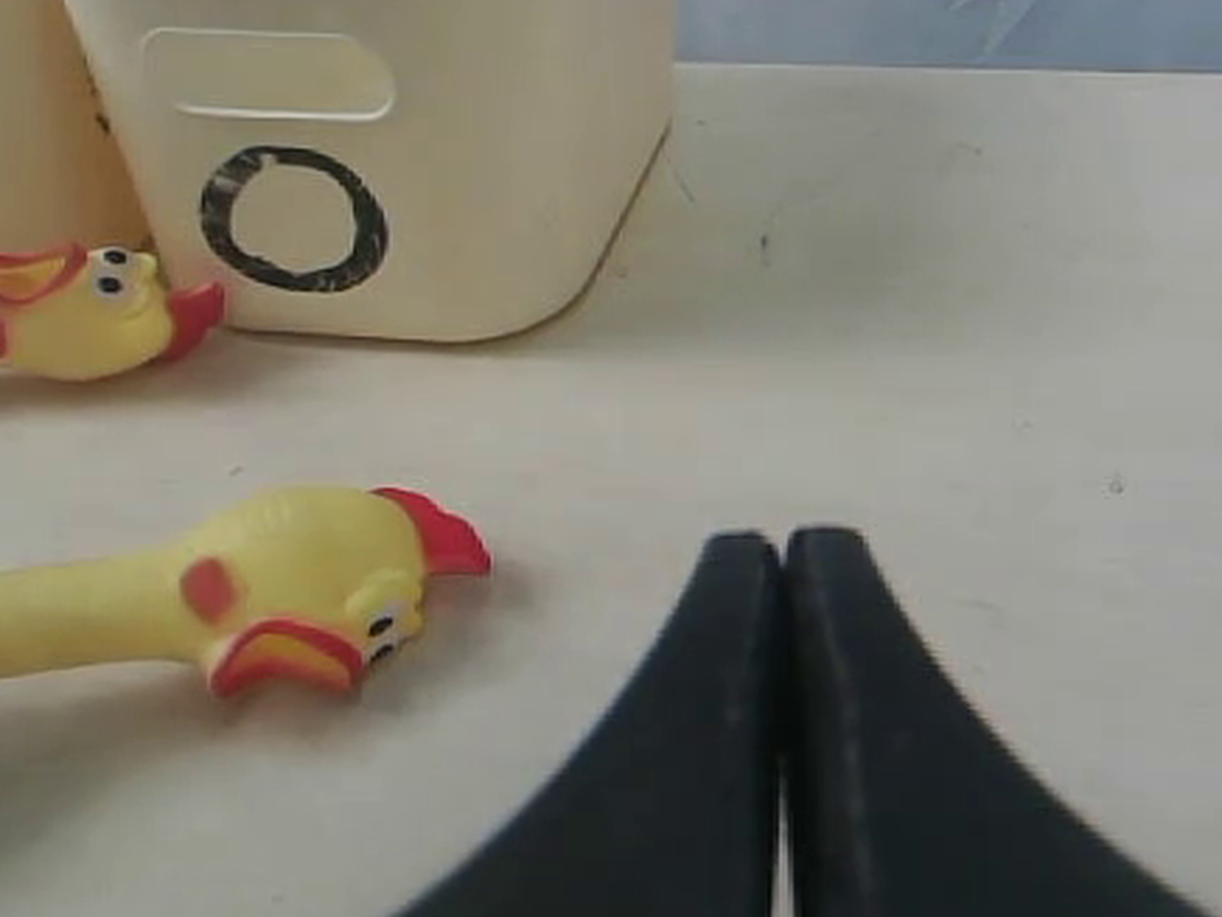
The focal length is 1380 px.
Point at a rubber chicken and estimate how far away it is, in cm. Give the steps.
Pixel: (74, 312)
Endpoints: (57, 250), (57, 377)
Size in pixels = 377 − 250 = 127 px
Physical size ≈ 4.2 cm
Depth = focal length × physical size ÷ size in pixels = 1380 × 4.2 ÷ 127 = 45.6 cm
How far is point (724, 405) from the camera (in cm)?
45.7
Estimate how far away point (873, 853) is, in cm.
7.0
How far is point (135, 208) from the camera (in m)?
0.523
